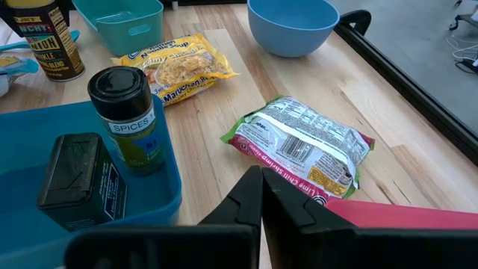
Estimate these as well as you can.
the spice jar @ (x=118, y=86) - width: 0.041 meters
